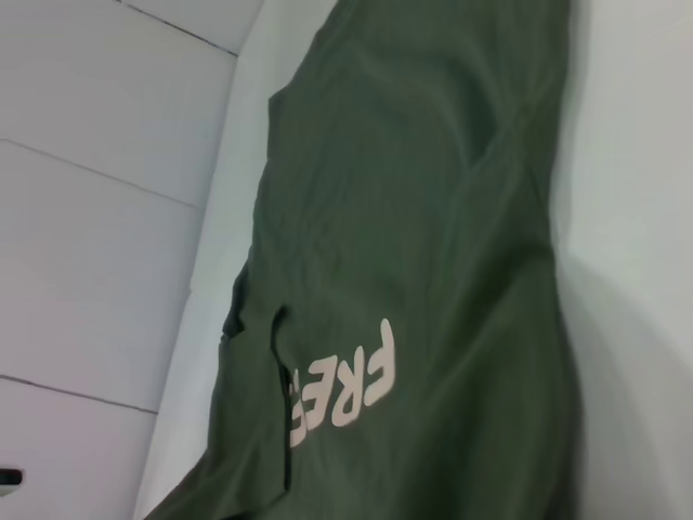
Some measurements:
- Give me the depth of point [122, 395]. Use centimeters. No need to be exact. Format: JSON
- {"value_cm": 101}
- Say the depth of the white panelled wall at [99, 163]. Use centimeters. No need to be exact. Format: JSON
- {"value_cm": 115}
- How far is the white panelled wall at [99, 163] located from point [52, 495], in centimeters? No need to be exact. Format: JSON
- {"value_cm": 55}
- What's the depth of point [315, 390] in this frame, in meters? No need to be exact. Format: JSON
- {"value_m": 0.46}
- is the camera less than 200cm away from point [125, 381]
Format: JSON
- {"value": true}
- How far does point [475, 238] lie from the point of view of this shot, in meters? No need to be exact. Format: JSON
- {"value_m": 0.33}
